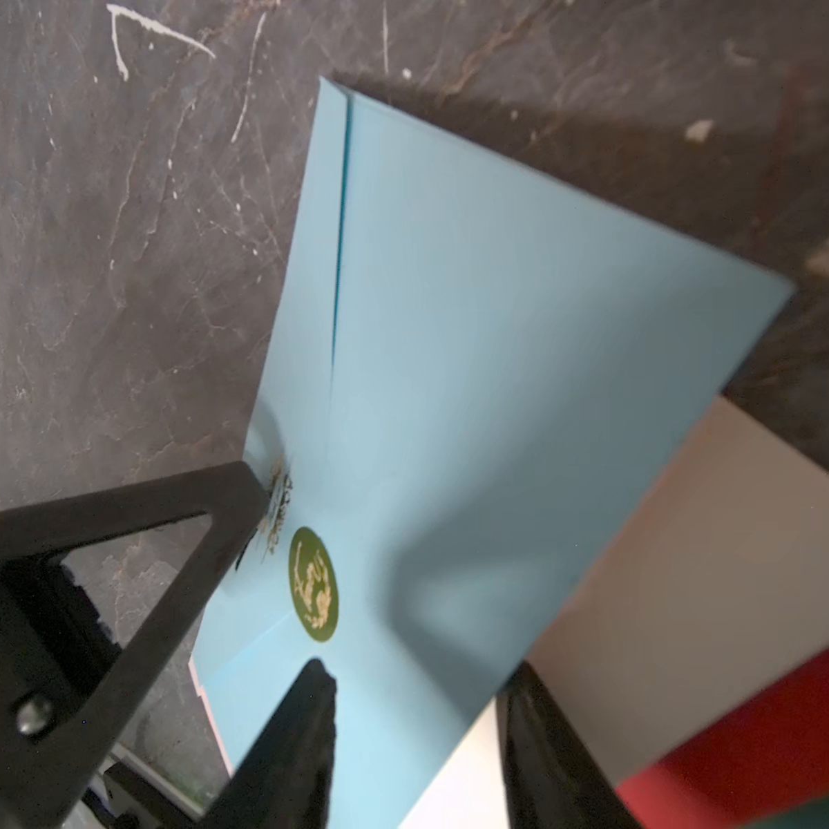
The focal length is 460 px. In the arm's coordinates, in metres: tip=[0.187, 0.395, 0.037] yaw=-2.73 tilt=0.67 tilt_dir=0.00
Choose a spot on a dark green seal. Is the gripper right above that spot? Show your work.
Dark green seal: at (315, 594)
Going straight down, the gripper lands at: (487, 614)
Gap right in the image ≈ -0.060 m
Gap up in the image ≈ -0.015 m (as if seen from straight overhead; perspective puts the point's pixel above the landing spot)
Image right, in the arm's axes = (cos(yaw), sin(yaw)) = (cos(-2.73), sin(-2.73)) = (-0.916, -0.400)
Image up, in the arm's axes = (-sin(yaw), cos(yaw)) = (0.400, -0.916)
Move = gap right * image right + gap up * image up = -0.060 * (-0.916, -0.400) + (-0.015) * (0.400, -0.916) = (0.049, 0.038) m
Target = tip + move = (0.187, 0.395) + (0.049, 0.038) = (0.236, 0.433) m
Distance to move = sqrt(0.049^2 + 0.038^2) = 0.062 m
Lined up (within 0.02 m)? 0.062 >= 0.02, so no
